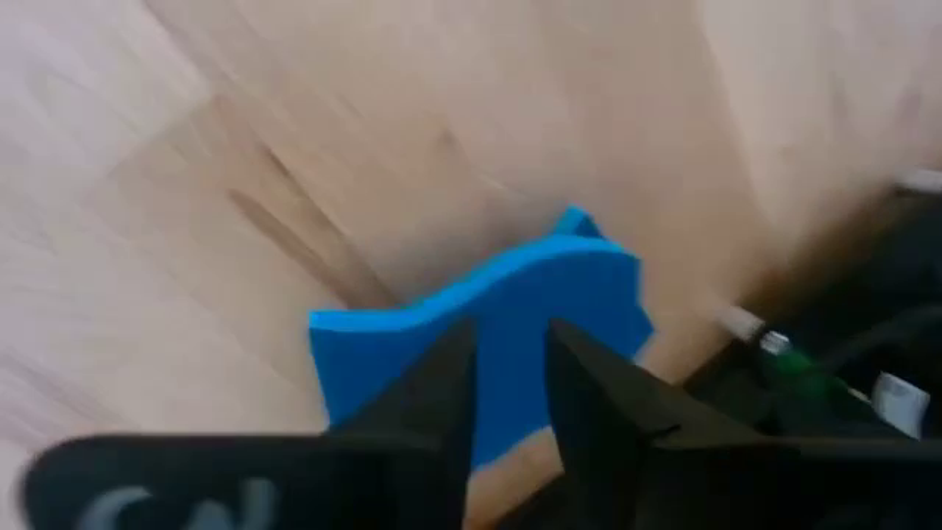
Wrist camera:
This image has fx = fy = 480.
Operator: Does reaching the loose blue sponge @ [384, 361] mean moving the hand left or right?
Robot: Left.
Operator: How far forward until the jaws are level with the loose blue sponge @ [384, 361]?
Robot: 2.9 centimetres.
